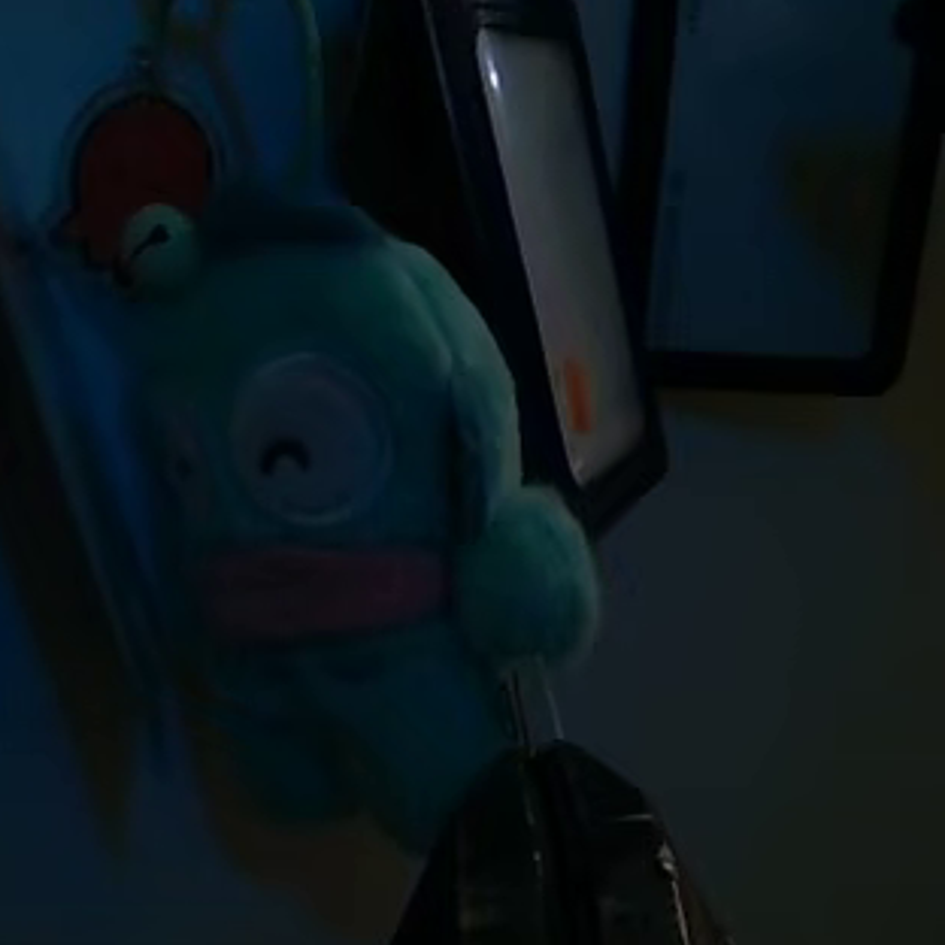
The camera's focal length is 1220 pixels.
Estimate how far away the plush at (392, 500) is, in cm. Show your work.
Actual span ≈ 5.7 cm
Endpoints: (180, 597), (519, 443)
Span in pixels = √((519 - 180)² + (597 - 443)²) = 372 px
Depth = focal length × actual span / span in pixels = 1220 × 5.7 / 372 = 18.7 cm
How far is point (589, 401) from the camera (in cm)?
21.4
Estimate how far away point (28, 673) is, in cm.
20.2
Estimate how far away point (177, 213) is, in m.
0.181
